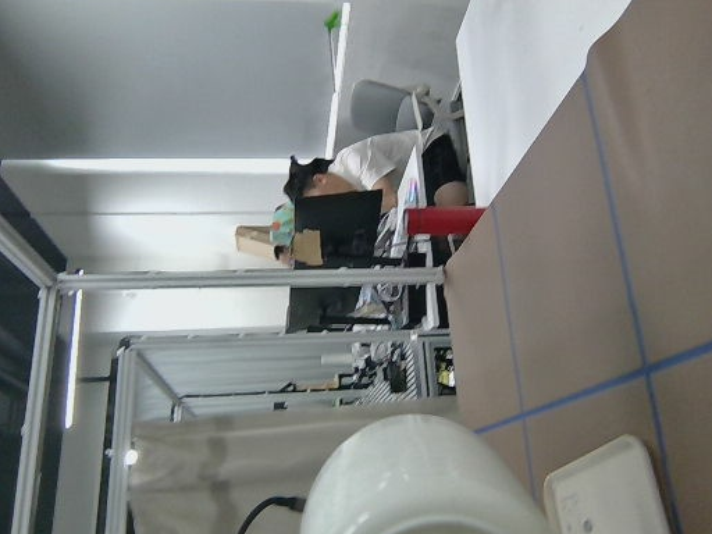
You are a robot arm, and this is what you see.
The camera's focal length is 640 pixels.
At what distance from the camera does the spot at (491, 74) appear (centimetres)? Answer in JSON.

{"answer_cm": 151.9}

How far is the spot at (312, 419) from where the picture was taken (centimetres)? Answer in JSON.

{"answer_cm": 202.6}

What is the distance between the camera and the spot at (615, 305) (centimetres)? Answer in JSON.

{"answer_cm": 77.8}

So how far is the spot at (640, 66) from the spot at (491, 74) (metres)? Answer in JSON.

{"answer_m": 0.842}

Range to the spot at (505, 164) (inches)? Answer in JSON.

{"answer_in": 56.5}

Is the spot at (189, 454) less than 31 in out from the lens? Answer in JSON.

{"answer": false}

